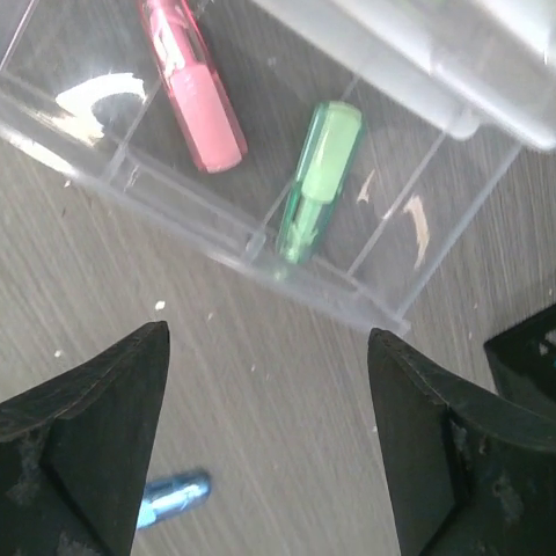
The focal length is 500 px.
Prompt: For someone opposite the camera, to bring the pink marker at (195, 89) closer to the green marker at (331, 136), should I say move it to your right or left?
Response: Left

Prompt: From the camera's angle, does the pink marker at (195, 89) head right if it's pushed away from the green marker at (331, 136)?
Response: No

